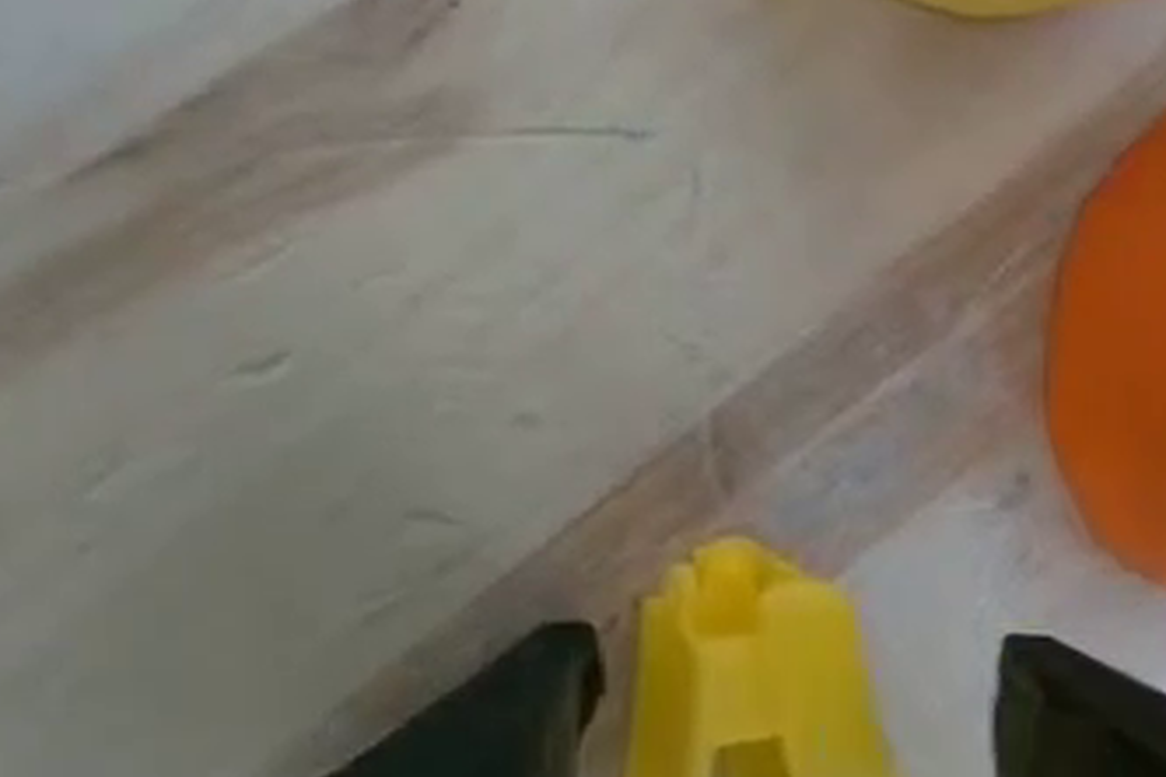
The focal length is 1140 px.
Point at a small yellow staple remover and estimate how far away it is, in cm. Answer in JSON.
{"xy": [747, 754], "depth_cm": 10.5}
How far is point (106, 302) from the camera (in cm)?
9.1
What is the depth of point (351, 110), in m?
0.10
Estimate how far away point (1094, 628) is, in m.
0.14
